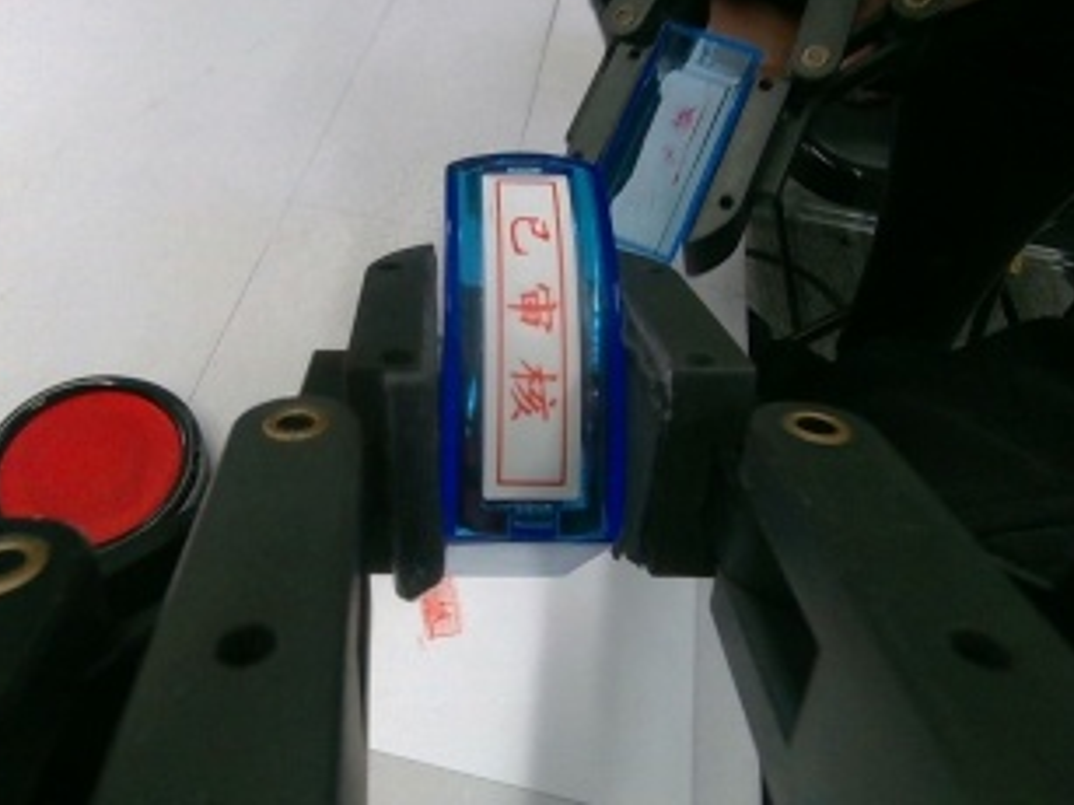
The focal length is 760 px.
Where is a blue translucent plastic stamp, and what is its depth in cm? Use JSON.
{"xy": [666, 148], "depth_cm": 16.1}
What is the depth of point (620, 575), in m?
0.241
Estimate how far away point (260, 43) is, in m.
0.396
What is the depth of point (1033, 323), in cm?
32.4
